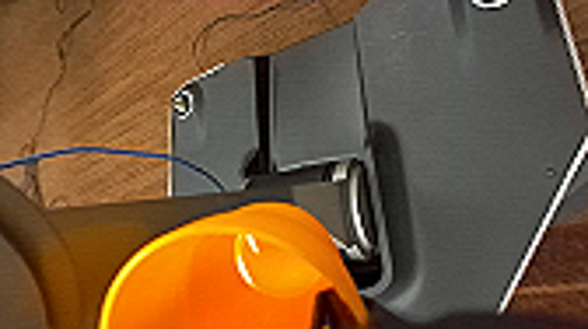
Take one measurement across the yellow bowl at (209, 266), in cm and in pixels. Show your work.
Actual size ≈ 8.0 cm
Endpoints: (124, 266), (344, 266)
Size in pixels = 344 - 124 = 220 px
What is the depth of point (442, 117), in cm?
39.4
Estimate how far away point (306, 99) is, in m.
0.549
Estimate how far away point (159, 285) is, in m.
0.128
